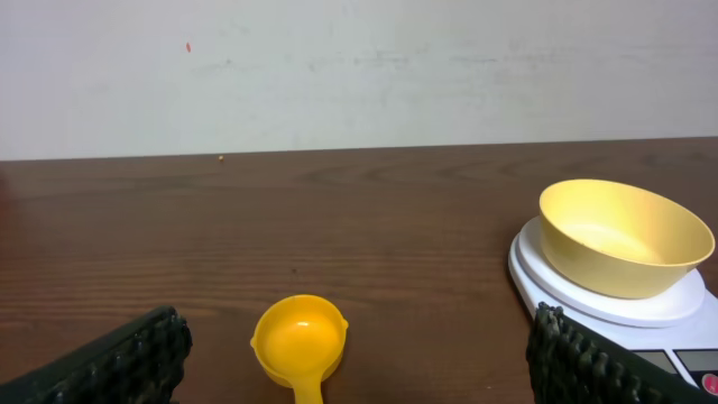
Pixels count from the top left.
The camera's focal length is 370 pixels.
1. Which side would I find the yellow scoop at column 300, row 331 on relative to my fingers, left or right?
left
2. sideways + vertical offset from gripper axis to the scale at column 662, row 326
22.1cm right, 12.6cm down
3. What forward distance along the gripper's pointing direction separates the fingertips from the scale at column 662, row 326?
approximately 12.8cm
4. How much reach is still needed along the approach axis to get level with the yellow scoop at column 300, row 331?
approximately 13.9cm
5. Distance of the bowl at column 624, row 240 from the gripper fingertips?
approximately 32.8cm
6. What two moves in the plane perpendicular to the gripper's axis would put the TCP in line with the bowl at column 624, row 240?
23.5cm right, 10.0cm down
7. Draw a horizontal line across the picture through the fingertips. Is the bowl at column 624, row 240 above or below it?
above
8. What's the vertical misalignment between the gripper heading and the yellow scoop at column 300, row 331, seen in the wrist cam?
14.2cm down
